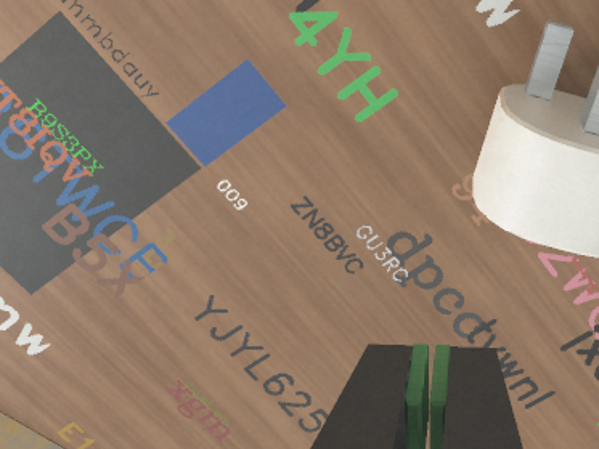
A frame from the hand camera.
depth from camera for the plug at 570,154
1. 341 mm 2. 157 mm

2.

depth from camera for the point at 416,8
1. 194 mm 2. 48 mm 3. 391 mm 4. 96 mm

1.

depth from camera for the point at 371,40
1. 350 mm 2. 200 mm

2.

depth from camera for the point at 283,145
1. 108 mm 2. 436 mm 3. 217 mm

3.

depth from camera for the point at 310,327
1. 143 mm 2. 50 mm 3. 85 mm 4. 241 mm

4.

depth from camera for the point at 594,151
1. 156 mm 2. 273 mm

1.

